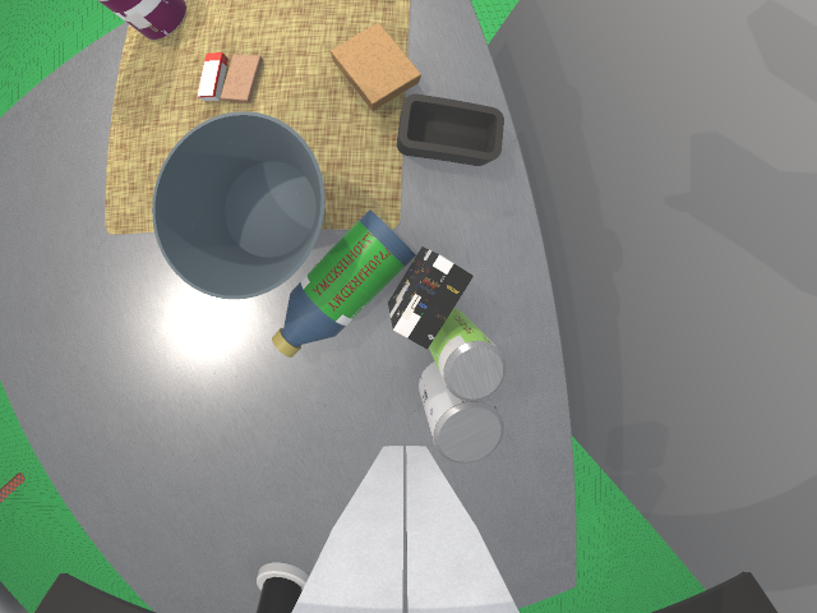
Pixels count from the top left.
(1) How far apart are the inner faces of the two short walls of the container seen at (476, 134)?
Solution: about 3.4 in
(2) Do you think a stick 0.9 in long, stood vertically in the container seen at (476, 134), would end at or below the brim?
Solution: yes
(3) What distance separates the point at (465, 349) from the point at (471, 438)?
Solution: about 3.6 in
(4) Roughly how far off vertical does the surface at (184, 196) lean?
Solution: about 10 degrees
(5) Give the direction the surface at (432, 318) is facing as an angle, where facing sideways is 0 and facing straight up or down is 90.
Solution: about 90 degrees
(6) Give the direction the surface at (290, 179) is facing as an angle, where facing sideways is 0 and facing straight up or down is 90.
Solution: about 90 degrees
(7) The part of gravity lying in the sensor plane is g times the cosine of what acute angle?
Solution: about 77 degrees
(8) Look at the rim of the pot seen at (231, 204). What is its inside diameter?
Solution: about 5.7 in
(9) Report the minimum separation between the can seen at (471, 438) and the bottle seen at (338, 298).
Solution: about 4.1 in
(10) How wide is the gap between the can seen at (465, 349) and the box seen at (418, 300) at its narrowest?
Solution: about 0.5 in
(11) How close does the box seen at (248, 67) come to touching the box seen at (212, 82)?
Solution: about 0.2 in
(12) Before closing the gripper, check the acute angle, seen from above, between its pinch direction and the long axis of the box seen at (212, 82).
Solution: about 84 degrees
